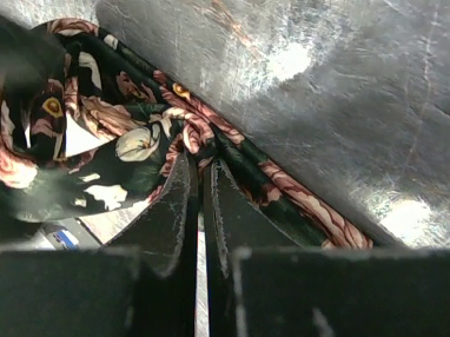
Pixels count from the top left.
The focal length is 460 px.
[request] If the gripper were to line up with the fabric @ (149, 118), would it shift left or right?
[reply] left
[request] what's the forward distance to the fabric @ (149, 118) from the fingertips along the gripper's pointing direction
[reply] 0.007 m
